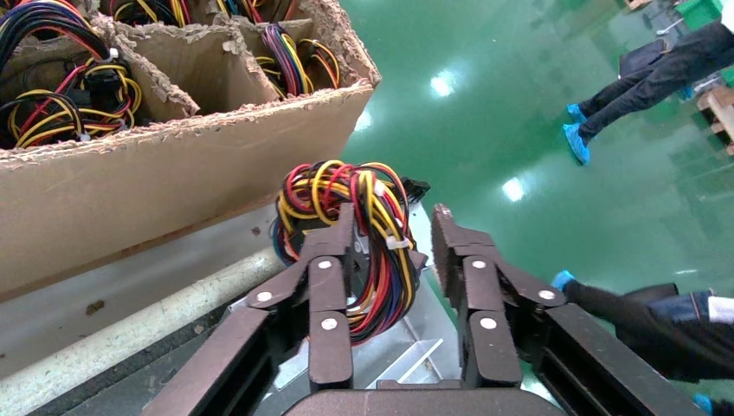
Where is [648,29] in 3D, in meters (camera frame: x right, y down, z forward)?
(3.166, -2.074, 4.238)

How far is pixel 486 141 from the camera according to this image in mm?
2059

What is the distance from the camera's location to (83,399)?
30.1cm

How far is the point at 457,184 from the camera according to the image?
6.018ft

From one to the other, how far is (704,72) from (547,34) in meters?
1.244

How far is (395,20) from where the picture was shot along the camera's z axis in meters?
2.067

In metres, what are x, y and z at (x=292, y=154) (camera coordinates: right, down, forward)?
(-0.073, -0.054, 0.359)

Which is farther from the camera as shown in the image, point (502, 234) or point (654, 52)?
point (654, 52)

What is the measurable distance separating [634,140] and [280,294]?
12.096ft

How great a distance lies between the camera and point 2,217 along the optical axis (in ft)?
0.691

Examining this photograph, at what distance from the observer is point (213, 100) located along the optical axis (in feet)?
1.205

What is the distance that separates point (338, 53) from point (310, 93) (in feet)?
0.185

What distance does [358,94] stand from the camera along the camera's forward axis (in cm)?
34.1

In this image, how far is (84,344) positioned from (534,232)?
201.0cm

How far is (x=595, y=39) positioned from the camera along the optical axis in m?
3.437

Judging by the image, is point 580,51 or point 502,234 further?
point 580,51

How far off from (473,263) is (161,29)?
29.4cm

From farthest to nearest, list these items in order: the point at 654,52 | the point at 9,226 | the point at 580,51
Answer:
the point at 580,51 → the point at 654,52 → the point at 9,226

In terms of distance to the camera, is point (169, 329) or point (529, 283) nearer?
point (529, 283)

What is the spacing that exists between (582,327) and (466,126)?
206.0cm

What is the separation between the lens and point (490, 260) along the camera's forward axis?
0.117 meters

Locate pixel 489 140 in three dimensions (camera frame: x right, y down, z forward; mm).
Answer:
(662, -393, 2080)

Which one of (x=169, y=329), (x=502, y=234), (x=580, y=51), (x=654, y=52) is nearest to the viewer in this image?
(x=169, y=329)
